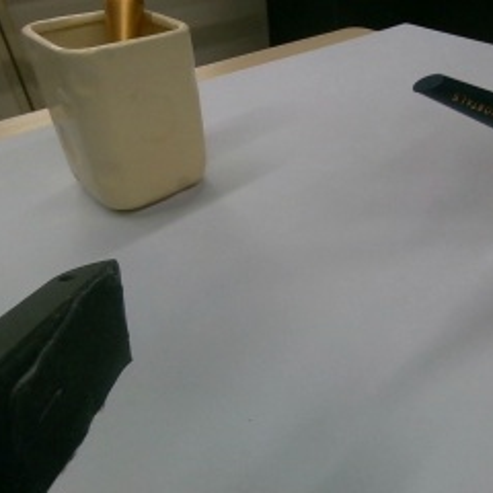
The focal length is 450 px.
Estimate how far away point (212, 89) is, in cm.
48.2
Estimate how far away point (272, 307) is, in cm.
24.1
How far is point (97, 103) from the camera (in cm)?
25.1
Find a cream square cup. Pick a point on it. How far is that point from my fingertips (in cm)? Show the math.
Where the fingertips would meet: pixel (328, 275), depth ~ 11.4 cm
Cream square cup: pixel (118, 87), depth ~ 25.1 cm
Ahead = object depth - fingertip depth = 25.1 - 11.4 = 13.7 cm
Right of the fingertips ~ -10.7 cm
Down from the fingertips ~ -9.8 cm
Total distance = sqrt(ahead**2 + right**2 + down**2) = sqrt(13.7**2 + (-10.7)**2 + (-9.8)**2) = 20.0 cm
